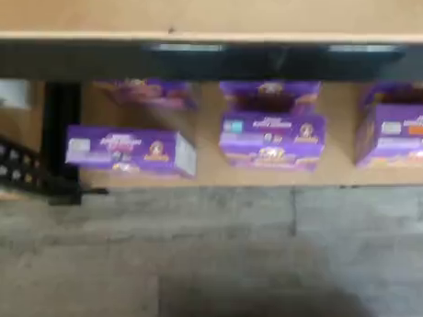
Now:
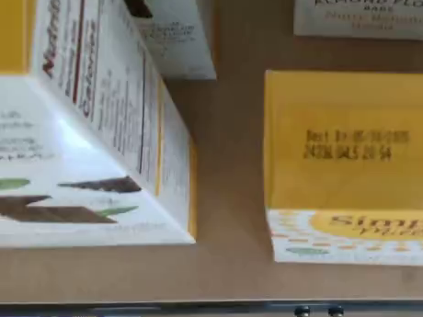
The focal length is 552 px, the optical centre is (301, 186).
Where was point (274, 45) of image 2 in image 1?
out of view
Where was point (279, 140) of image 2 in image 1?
out of view
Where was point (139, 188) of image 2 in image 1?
out of view
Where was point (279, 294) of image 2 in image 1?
out of view
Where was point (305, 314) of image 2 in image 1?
out of view
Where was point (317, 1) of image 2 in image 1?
out of view
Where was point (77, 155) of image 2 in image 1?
out of view
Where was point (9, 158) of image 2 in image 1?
out of view
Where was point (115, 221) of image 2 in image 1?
out of view
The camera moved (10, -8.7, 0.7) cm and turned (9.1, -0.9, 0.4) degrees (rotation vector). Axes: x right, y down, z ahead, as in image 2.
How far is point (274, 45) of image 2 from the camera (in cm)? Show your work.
Match in image 1: out of view, so can't triangulate
Depth by eye ≈ 32.0 cm
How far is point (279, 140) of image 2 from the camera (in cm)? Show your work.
Match in image 1: out of view, so can't triangulate
Depth by eye ≈ 16.4 cm
